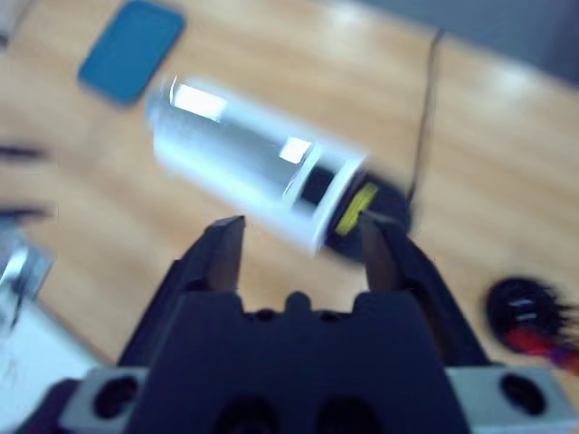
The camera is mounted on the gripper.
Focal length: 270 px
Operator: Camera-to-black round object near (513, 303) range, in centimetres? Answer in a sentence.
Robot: From the lens, the black round object near (513, 303) is about 37.0 centimetres away.
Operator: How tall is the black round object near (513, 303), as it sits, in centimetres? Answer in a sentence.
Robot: In this pose, the height of the black round object near (513, 303) is 6.3 centimetres.
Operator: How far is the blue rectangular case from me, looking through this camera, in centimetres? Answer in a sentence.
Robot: The blue rectangular case sits 53.8 centimetres from the camera.
